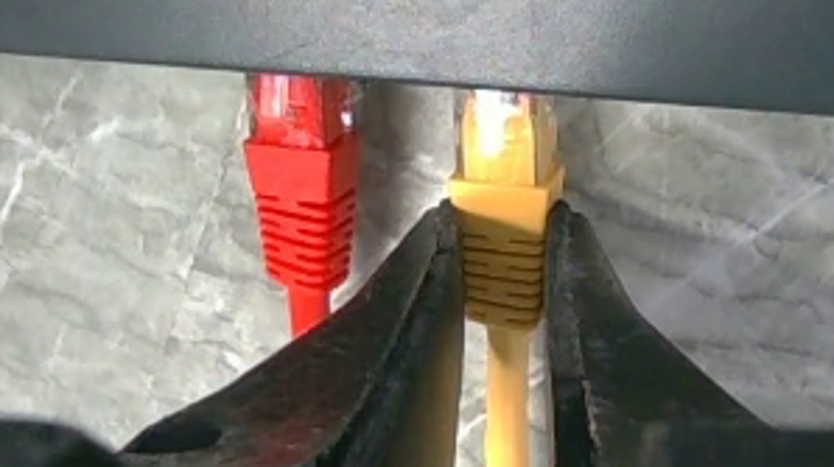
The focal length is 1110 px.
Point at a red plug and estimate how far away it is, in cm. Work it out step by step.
Pixel: (303, 149)
Edge pixels: (258, 205), (354, 205)
Apparent size = 354 - 258 = 96 px
True size ≈ 1.3 cm
Depth = focal length · true size / apparent size = 1110 · 1.3 / 96 = 15.0 cm
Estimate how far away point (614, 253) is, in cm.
15.5
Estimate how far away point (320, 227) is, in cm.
15.2
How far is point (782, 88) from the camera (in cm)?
11.6
